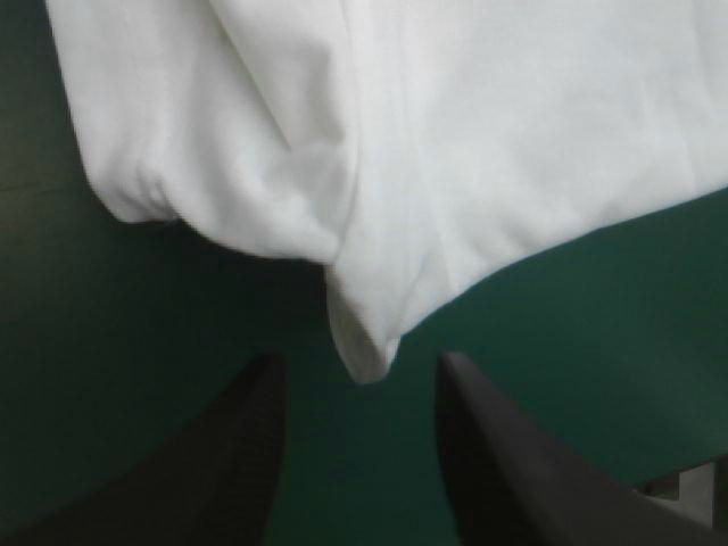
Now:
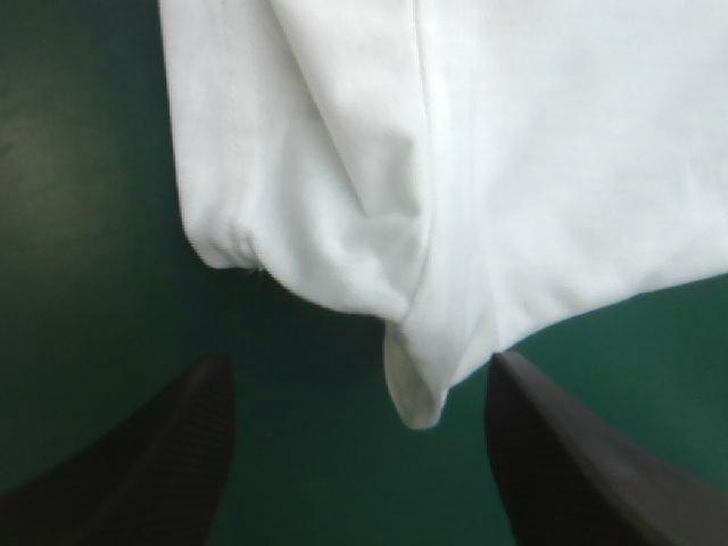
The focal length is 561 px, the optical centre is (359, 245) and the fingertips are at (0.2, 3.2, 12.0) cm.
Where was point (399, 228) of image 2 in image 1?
[324, 156]
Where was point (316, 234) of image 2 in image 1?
[233, 173]
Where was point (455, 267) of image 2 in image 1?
[390, 198]
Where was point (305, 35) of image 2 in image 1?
out of view
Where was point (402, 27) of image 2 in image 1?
out of view
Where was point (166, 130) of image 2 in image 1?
[54, 63]
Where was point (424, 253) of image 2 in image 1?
[353, 183]
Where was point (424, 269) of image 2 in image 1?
[354, 200]
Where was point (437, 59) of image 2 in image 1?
out of view
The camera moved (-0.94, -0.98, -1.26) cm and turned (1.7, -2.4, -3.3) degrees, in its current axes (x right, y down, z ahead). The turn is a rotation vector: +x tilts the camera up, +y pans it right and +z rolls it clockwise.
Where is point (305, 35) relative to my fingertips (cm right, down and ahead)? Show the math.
Same point in image 1: out of view, so can't triangulate
Depth by eye ≈ 13.6 cm
Right of the camera = (x − centre x) × depth / focal length = (305 − 359) × 13.6 / 561 = -1.3 cm
Down from the camera = (y − centre y) × depth / focal length = (35 − 245) × 13.6 / 561 = -5.1 cm
Offset = (right, down, depth) − fingertips = (-1.3, -5.1, 13.6) − (0.2, 3.2, 12.0) = (-1.5, -8.3, 1.6) cm
Between the fingers? no
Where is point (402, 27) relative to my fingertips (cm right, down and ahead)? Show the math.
Same point in image 1: out of view, so can't triangulate
Depth by eye ≈ 13.9 cm
Right of the camera = (x − centre x) × depth / focal length = (402 − 359) × 13.9 / 561 = 1.1 cm
Down from the camera = (y − centre y) × depth / focal length = (27 − 245) × 13.9 / 561 = -5.4 cm
Offset = (right, down, depth) − fingertips = (1.1, -5.4, 13.9) − (0.2, 3.2, 12.0) = (0.9, -8.6, 1.9) cm
Between the fingers? no
